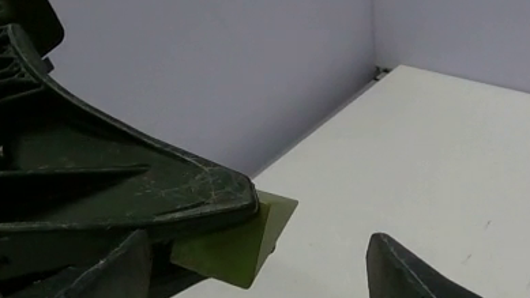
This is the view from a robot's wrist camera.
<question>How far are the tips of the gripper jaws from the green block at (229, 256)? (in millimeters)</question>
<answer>16</answer>
